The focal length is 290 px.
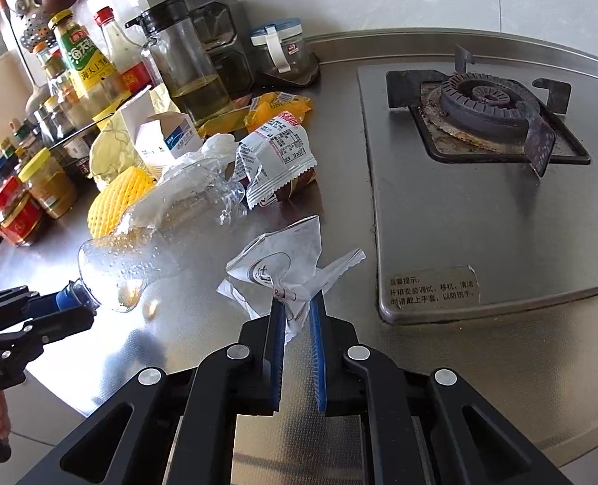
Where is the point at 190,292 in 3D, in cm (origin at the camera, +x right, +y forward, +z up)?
(-8.0, 19.8, -3.8)

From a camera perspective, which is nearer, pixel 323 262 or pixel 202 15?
pixel 323 262

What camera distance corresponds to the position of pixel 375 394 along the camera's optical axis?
6.3cm

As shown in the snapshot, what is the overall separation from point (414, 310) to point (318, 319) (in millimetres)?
69

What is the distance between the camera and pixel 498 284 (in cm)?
13.5

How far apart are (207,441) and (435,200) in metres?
0.19

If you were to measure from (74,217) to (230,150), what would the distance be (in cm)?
31.6

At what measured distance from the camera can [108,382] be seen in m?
0.16

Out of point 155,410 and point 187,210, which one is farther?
point 187,210

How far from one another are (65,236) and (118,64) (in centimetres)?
27.0

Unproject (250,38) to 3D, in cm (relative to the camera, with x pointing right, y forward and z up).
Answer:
(-8.2, 38.5, 34.4)

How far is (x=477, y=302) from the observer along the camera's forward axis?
133 mm

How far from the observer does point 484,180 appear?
0.604ft

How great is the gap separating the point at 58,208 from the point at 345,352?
0.50 m

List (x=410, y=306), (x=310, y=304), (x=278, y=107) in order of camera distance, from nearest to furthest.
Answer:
(x=310, y=304) < (x=410, y=306) < (x=278, y=107)

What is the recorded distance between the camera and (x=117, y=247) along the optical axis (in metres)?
0.16

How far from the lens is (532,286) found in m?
0.13

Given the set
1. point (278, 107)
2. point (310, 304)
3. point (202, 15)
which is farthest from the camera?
point (202, 15)

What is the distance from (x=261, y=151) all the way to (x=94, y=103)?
28.7 cm

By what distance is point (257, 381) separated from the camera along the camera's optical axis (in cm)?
7.1

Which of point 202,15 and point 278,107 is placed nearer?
point 278,107

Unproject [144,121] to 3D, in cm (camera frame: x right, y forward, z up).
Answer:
(-14.7, 22.4, 11.4)

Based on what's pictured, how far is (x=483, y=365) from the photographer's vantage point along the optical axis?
12.0 centimetres
